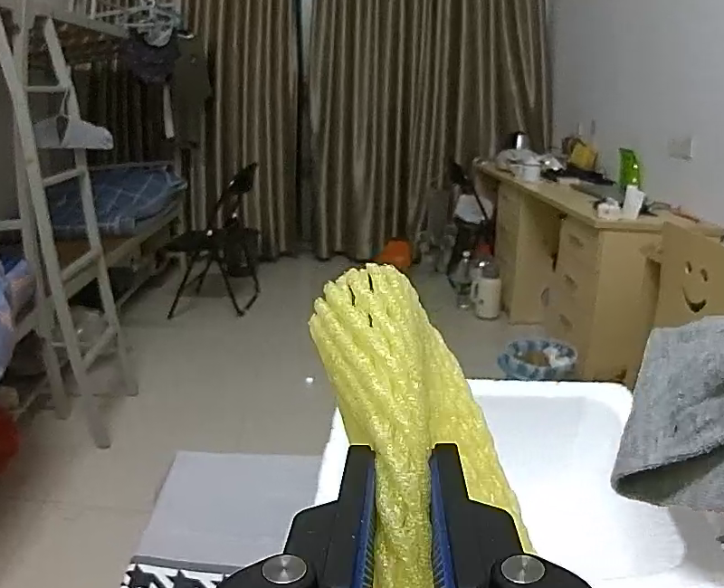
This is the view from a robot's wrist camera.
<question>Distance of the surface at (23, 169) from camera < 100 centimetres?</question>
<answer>No</answer>
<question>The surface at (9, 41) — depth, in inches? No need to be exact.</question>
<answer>58 inches</answer>
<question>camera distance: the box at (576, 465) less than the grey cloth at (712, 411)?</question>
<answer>No</answer>
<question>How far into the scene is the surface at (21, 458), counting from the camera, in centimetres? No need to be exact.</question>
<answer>162 centimetres</answer>
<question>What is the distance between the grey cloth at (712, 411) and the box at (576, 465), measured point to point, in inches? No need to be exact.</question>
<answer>6 inches</answer>
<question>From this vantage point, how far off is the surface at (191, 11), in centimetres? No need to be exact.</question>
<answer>335 centimetres</answer>
